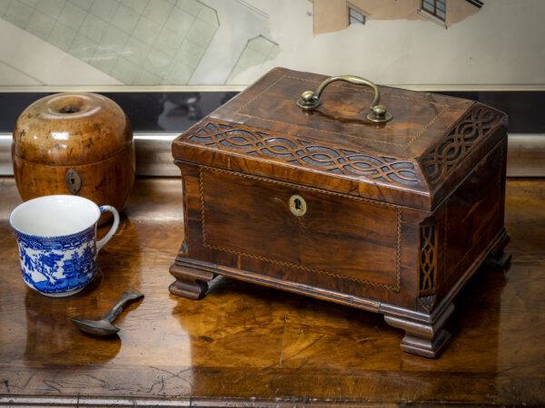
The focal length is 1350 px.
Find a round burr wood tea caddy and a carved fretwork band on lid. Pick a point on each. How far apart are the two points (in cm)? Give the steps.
Round burr wood tea caddy: at (74, 149), depth ≈ 113.7 cm
Carved fretwork band on lid: at (303, 152), depth ≈ 101.3 cm
Offset in the image plane ≈ 19.0 cm
Depth offset = 113.7 - 101.3 = 12.4 cm
Straight-line distance = sqrt(offset in the image plane^2 + depth offset^2) = sqrt(19.0^2 + 12.4^2) = 22.7 cm
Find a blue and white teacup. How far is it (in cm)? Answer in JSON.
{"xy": [59, 242], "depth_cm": 105.5}
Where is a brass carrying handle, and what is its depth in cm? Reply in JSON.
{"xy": [374, 107], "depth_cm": 104.8}
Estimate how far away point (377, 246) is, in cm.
100.2
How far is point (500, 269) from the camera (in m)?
1.118
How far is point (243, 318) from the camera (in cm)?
106.8
